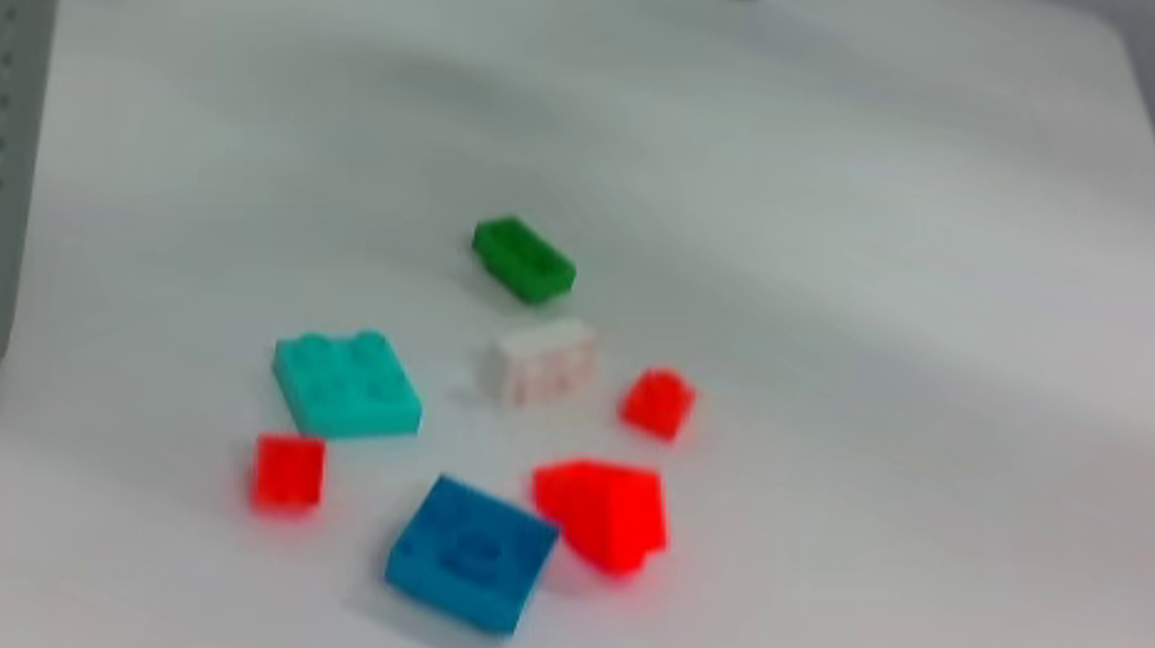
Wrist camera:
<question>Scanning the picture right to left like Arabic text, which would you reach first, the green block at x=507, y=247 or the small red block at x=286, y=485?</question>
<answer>The green block</answer>
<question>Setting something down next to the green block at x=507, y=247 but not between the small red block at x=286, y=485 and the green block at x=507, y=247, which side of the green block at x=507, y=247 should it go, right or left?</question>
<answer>Right</answer>
